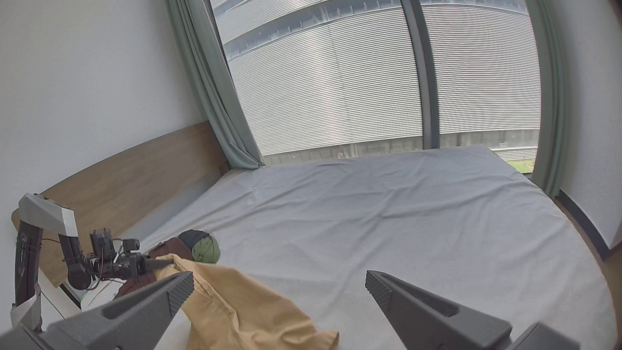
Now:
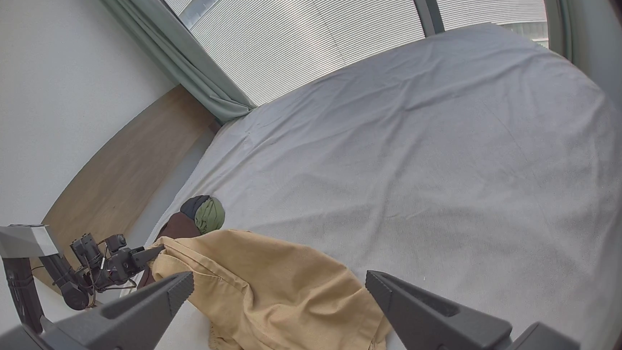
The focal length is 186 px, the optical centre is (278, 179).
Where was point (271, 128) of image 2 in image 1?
[275, 193]
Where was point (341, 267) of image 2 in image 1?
[307, 318]
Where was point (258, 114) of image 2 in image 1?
[265, 174]
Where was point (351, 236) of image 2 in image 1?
[317, 300]
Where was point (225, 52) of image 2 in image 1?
[255, 110]
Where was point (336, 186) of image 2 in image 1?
[315, 262]
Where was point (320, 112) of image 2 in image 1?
[318, 195]
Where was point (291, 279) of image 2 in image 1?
[273, 317]
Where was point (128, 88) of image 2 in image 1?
[164, 107]
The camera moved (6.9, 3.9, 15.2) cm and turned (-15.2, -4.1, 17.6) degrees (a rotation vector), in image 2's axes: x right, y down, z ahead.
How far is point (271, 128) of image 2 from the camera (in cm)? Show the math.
In image 1: (275, 193)
Lens distortion: small
Without the rotation = (275, 193) rotated by (15.2, 4.1, -17.6) degrees = (285, 142)
Shift in x = 285 - 271 = 14 px
Pixels from centre = 285 - 278 = 7 px
Depth = (focal length * move right - pixels from centre * move ahead) / shift = (186 * 6.9 - 7 * 15.2) / 14 = (1283.4 - 106.4) / 14 = 1177 / 14 = 84.1 cm
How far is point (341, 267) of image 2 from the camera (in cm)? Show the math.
In image 1: (307, 318)
Lens distortion: too large to triangulate
Depth ~ 22.2 cm
